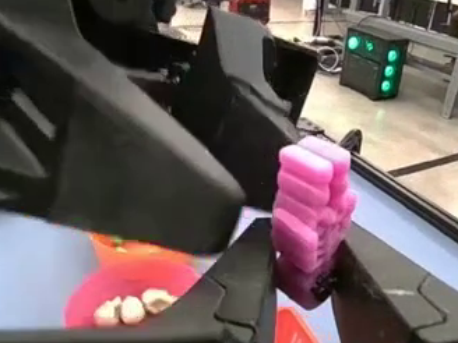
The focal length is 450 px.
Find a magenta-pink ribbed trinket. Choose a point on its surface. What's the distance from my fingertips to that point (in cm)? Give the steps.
Where the fingertips would meet: at (305, 246), depth: about 10.9 cm
Magenta-pink ribbed trinket: at (312, 218), depth: about 8.7 cm
Ahead = object depth - fingertip depth = 8.7 - 10.9 = -2.2 cm
Right of the fingertips: about -0.1 cm
Down from the fingertips: about -0.9 cm
Distance = sqrt(ahead^2 + right^2 + down^2) = sqrt((-2.2)^2 + (-0.1)^2 + (-0.9)^2) = 2.4 cm
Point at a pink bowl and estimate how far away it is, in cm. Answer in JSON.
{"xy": [129, 307], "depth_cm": 39.8}
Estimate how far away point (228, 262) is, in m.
0.079
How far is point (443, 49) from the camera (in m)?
3.168
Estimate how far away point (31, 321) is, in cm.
40.7
